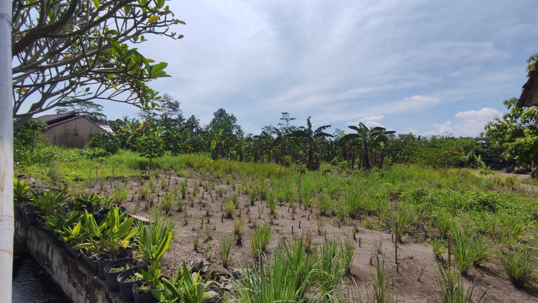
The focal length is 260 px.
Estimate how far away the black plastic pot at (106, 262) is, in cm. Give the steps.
Edges: (99, 277), (126, 250)
True span ≈ 38.7 cm
Apparent span = √((126 − 99)² + (277 − 250)²) = 38 px
Distance = focal length × true span ÷ apparent span = 260 × 38.7 ÷ 38 = 264.8 cm
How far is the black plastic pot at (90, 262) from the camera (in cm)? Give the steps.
Edges: (80, 254), (98, 270)
True span ≈ 25.2 cm
Apparent span = √((98 − 80)² + (270 − 254)²) = 24 px
Distance = focal length × true span ÷ apparent span = 260 × 25.2 ÷ 24 = 273.0 cm
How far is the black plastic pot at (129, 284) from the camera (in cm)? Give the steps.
Edges: (141, 265), (126, 302)
True span ≈ 34.0 cm
Apparent span = √((141 − 126)² + (302 − 265)²) = 40 px
Distance = focal length × true span ÷ apparent span = 260 × 34.0 ÷ 40 = 221.0 cm
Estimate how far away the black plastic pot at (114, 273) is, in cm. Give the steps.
Edges: (131, 258), (110, 290)
True span ≈ 35.5 cm
Apparent span = √((131 − 110)² + (290 − 258)²) = 38 px
Distance = focal length × true span ÷ apparent span = 260 × 35.5 ÷ 38 = 242.9 cm
